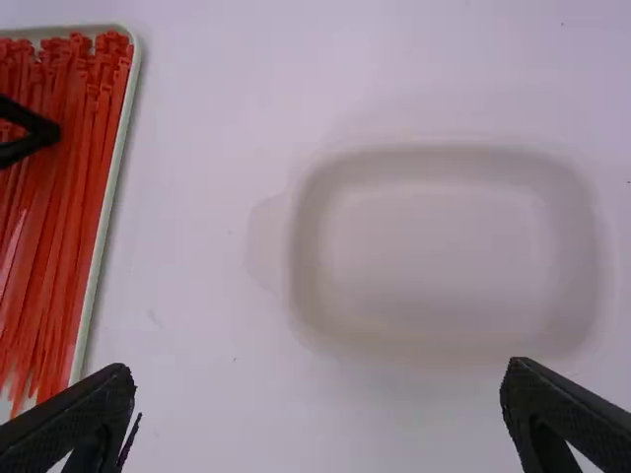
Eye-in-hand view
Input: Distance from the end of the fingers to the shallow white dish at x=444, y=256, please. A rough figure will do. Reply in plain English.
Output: 8 inches away.
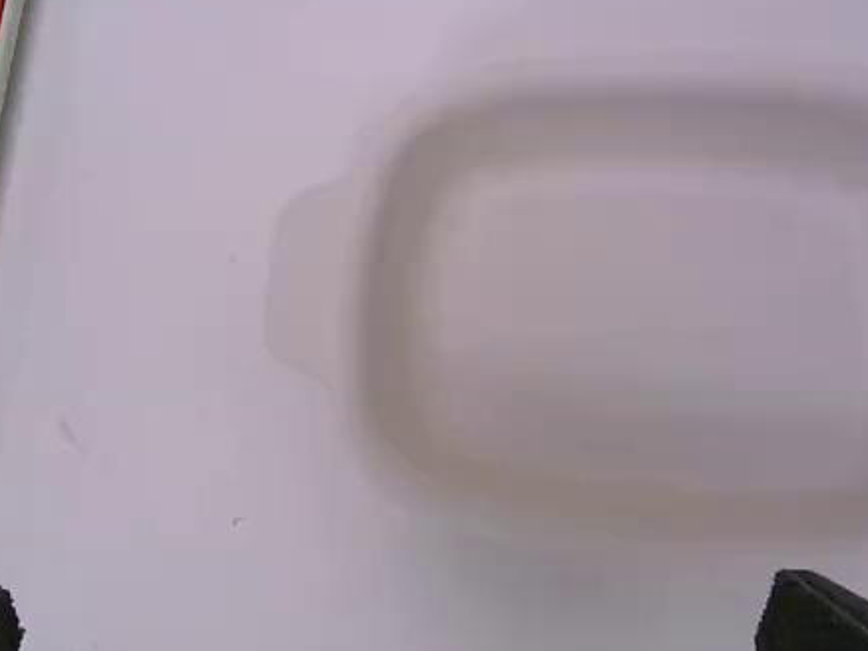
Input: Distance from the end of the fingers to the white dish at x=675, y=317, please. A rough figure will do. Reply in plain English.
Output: 8 inches away.
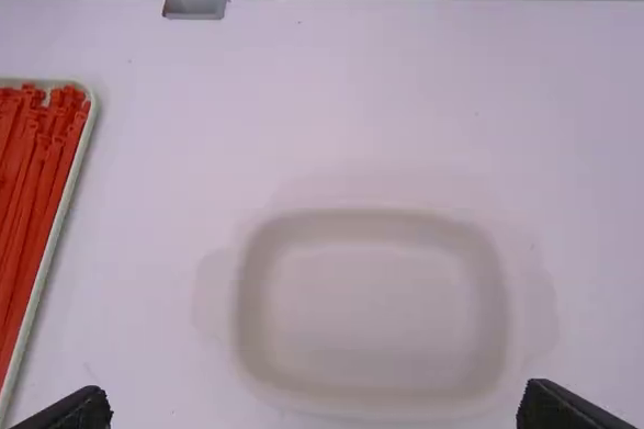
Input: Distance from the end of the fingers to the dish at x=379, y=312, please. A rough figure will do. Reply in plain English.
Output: 9 inches away.
